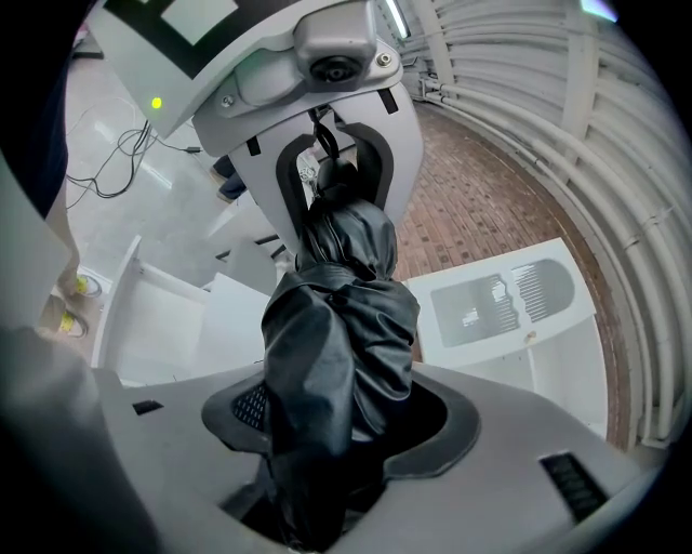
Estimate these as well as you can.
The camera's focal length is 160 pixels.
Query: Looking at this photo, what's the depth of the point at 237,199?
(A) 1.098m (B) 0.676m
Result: A
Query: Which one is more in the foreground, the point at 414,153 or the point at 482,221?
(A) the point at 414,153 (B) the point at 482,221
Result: A
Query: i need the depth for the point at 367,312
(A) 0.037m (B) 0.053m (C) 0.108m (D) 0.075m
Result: D
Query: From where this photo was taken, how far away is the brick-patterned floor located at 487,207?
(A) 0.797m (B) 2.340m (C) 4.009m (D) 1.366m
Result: A
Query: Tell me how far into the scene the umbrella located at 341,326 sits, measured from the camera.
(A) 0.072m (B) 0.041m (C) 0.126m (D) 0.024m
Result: A
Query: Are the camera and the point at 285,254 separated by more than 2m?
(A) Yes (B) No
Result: B
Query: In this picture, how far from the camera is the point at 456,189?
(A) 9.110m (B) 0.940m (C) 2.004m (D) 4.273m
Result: B
